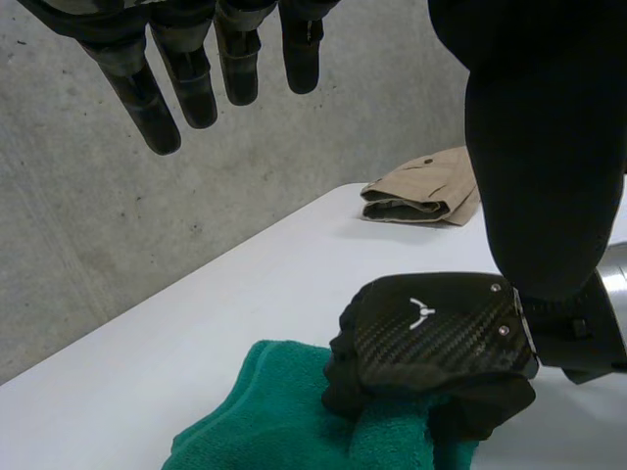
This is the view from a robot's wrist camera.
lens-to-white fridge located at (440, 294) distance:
can't see any white fridge
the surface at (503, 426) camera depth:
28.3 centimetres
